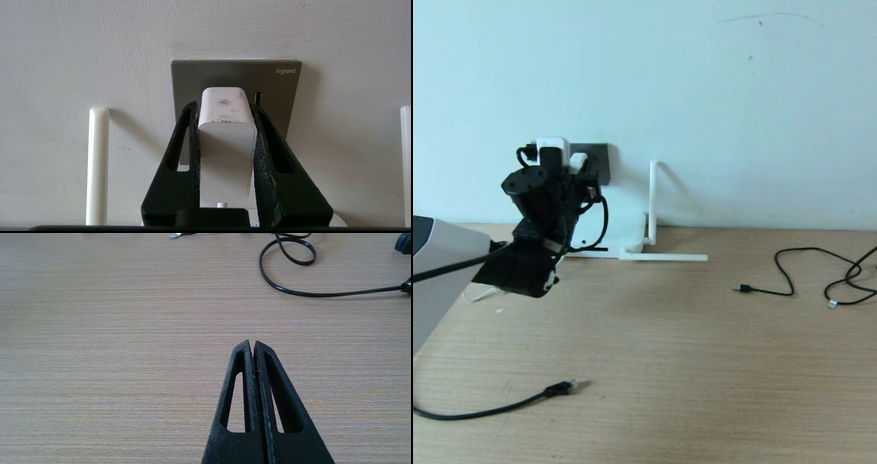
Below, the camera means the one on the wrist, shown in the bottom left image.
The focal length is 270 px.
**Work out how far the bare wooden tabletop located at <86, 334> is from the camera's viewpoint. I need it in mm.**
Estimated at 295 mm.

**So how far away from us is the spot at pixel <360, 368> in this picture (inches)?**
I'd say 9.0 in.

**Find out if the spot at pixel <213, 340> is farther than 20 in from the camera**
No.

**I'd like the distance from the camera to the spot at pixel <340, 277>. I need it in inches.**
Roughly 12.7 in.

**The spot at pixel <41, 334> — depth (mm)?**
I'd estimate 301 mm.

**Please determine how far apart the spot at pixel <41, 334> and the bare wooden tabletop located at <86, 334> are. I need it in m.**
The distance is about 0.049 m.

